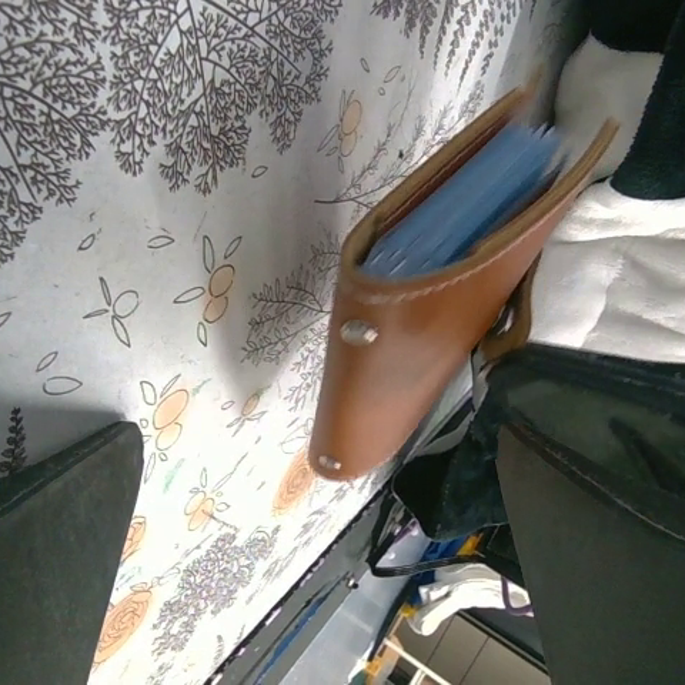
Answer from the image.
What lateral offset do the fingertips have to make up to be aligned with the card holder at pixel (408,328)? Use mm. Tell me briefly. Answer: Roughly 18 mm right.
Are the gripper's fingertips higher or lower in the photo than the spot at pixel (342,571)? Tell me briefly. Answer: In the photo, the gripper's fingertips appear higher than the spot at pixel (342,571).
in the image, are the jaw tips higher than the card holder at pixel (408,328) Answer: No.
